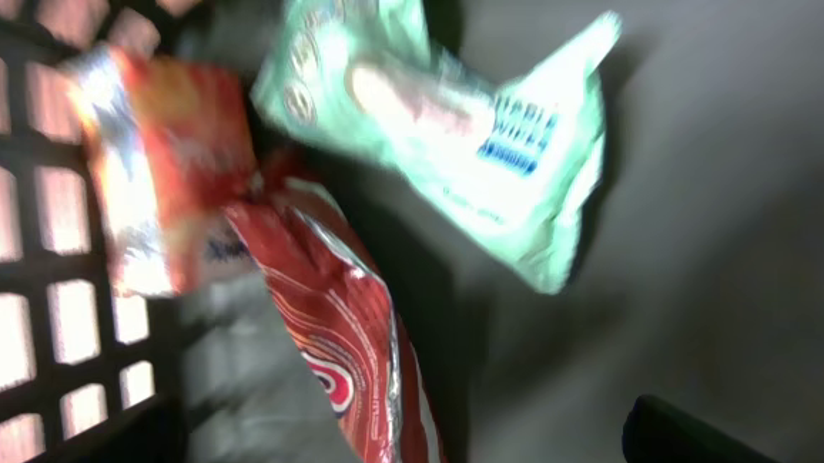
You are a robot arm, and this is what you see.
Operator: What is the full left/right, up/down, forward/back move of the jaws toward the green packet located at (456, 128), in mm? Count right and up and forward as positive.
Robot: 17, 46, 68
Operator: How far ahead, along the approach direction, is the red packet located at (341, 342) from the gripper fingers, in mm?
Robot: 58
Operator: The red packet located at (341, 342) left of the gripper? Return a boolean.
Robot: True
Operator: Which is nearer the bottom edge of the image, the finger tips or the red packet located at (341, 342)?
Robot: The finger tips
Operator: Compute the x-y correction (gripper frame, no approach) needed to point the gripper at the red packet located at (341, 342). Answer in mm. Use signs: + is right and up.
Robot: -20, -23
